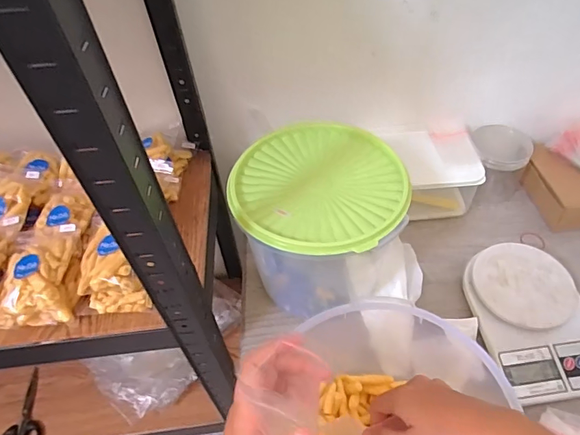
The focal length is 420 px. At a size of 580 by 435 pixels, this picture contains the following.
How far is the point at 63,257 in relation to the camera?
49.7cm

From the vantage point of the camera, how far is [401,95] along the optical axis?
0.618m

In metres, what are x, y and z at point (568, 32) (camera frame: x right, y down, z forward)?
(0.432, -0.288, 0.621)

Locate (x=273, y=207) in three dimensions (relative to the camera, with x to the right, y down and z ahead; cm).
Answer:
(-1.7, -1.1, 47.7)

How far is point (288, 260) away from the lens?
0.586 metres

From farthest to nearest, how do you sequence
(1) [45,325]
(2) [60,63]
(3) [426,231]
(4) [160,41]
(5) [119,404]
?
(5) [119,404] → (3) [426,231] → (4) [160,41] → (1) [45,325] → (2) [60,63]

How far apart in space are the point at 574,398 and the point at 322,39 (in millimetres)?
567

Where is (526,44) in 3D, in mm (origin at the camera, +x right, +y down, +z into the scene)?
(368, -269, 629)

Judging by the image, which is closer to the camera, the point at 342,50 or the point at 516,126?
the point at 342,50

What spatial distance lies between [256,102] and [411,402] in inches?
18.46

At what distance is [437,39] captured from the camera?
1.913 ft

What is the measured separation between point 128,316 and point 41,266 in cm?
10.5

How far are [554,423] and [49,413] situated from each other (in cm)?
82.2

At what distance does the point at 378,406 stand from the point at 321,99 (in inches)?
17.51

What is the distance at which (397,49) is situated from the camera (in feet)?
1.906

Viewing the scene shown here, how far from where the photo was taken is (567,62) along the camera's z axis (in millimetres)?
642

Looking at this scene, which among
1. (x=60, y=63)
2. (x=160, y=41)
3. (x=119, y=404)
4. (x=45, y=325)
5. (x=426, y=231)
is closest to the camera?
(x=60, y=63)

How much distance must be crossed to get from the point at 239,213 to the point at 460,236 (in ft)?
1.246

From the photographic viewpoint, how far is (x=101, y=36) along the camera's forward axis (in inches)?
21.07

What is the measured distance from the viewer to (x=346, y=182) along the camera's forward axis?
49.7 cm

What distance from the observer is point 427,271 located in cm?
62.2

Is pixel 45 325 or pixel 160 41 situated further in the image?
pixel 160 41
